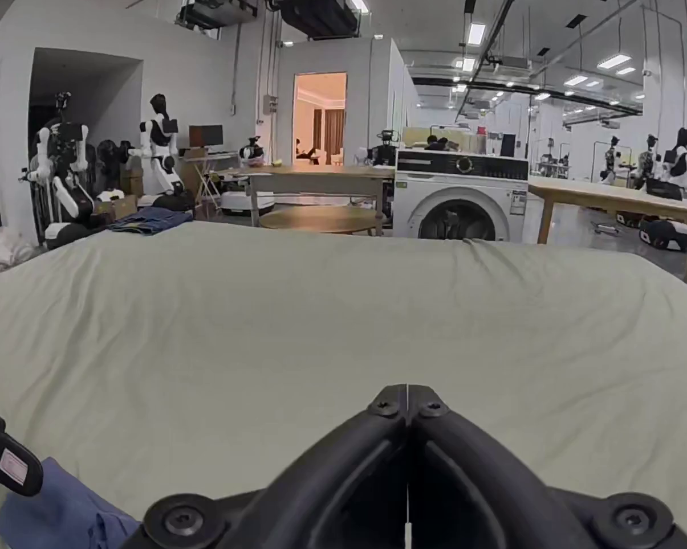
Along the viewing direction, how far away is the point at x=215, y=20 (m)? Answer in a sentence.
It's roughly 4.55 meters from the lens.
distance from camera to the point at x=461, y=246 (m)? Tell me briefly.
Maybe 0.89 meters.
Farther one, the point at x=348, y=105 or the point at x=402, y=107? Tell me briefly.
Looks like the point at x=402, y=107.
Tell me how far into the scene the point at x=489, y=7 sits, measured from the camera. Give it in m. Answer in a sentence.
The depth is 5.95 meters.
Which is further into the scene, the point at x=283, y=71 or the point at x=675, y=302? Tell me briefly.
Farther: the point at x=283, y=71
